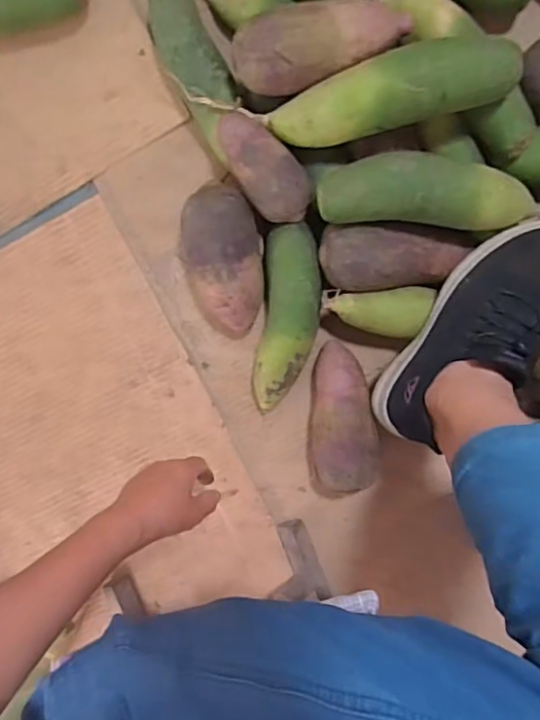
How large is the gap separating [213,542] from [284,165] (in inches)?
17.12

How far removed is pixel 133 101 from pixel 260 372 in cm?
32.6

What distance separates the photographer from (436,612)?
24.27 inches

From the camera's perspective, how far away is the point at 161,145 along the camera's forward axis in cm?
61.4

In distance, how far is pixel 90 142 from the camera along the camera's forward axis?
0.61 m

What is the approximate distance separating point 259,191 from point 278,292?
0.10 meters

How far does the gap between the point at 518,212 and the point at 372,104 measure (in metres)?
0.17

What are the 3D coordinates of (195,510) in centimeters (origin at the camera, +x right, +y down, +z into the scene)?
(-6.8, 13.6, 48.2)

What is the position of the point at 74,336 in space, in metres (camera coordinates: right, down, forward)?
(-0.233, -0.028, 0.636)

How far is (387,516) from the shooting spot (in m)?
0.66

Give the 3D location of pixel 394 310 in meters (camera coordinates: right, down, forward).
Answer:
(0.126, -0.049, 0.584)

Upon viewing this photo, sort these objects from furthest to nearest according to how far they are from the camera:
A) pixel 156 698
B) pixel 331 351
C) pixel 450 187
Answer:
pixel 331 351 > pixel 450 187 > pixel 156 698

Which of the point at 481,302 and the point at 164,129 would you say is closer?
the point at 481,302

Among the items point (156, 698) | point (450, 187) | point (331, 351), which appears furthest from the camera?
point (331, 351)

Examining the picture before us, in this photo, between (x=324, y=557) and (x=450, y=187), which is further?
(x=324, y=557)

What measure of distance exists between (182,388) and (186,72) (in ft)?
1.08

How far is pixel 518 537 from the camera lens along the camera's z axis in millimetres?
325

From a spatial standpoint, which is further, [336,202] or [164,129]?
[164,129]

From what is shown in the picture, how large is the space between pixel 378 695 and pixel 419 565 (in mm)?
396

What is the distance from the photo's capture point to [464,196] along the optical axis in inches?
20.72

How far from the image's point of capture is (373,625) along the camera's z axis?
32.9 cm

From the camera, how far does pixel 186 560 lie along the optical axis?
0.66 meters

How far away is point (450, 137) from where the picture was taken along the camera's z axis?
0.58 metres
